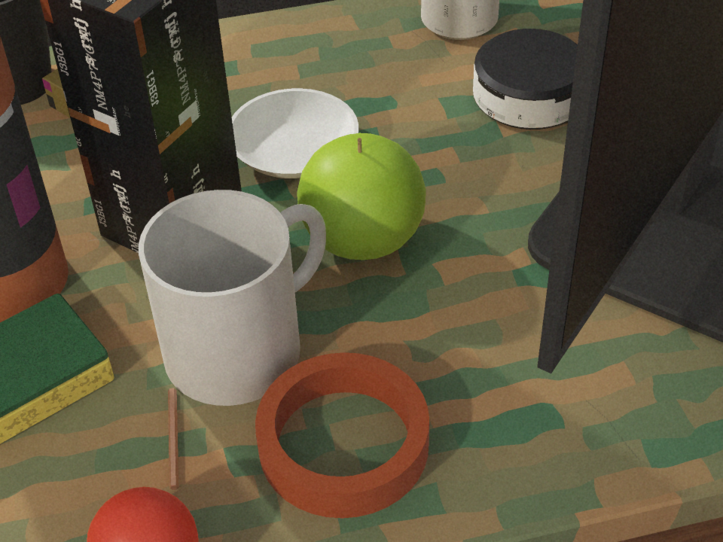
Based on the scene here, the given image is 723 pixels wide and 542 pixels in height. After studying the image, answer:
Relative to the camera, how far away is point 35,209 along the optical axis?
72.8 centimetres

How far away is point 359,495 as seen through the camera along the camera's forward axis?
0.645m

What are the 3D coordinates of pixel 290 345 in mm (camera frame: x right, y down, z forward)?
(-42, 44, 713)

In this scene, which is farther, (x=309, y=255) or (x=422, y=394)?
(x=309, y=255)

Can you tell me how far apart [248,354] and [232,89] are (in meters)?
0.305

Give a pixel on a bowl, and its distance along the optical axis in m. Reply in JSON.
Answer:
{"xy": [288, 129], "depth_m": 0.884}

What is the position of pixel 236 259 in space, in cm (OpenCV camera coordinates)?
(-7.7, -0.7, 74.1)

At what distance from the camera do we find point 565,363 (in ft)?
2.394

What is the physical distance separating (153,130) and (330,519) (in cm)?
24.6

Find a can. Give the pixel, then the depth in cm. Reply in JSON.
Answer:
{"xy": [526, 78], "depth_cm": 86.7}

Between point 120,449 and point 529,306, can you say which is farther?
point 529,306

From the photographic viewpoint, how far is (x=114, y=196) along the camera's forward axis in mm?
773

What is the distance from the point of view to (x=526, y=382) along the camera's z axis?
28.38 inches

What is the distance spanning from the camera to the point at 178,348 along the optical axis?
687 millimetres

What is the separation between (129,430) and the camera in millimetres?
704

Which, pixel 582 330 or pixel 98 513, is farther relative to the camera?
pixel 582 330

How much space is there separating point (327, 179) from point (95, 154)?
14.7cm

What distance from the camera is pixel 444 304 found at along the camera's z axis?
0.766 m

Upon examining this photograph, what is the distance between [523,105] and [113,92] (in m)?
0.308
